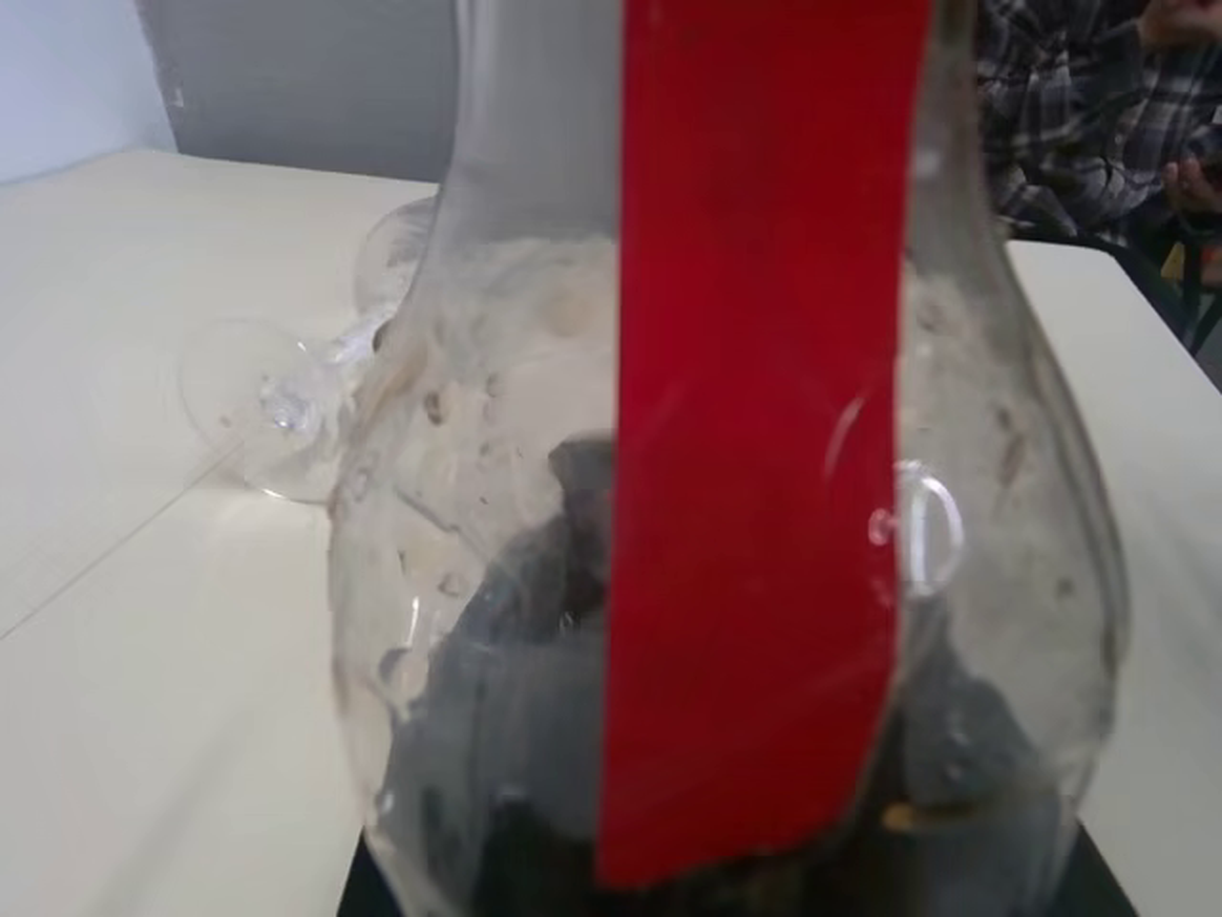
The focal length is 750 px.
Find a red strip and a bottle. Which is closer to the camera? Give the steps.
Red strip: pixel (766, 106), depth ~ 5.9 cm
Bottle: pixel (541, 482), depth ~ 9.3 cm
Depths: 5.9 < 9.3
Answer: red strip
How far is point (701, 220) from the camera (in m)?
0.06
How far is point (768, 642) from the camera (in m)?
0.06
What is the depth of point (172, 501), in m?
0.26
